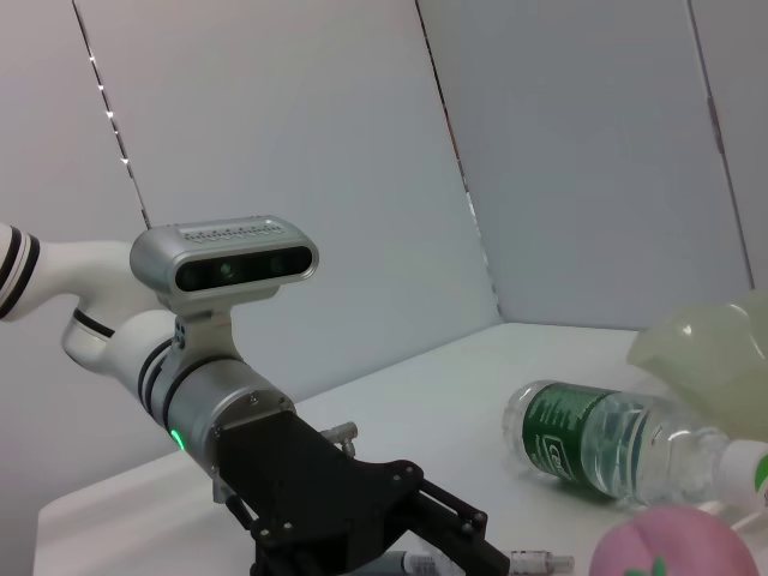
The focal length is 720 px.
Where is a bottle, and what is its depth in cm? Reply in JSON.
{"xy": [641, 449], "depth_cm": 38.8}
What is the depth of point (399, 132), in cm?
94.4
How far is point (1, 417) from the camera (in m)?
0.76
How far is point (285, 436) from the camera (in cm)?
37.0
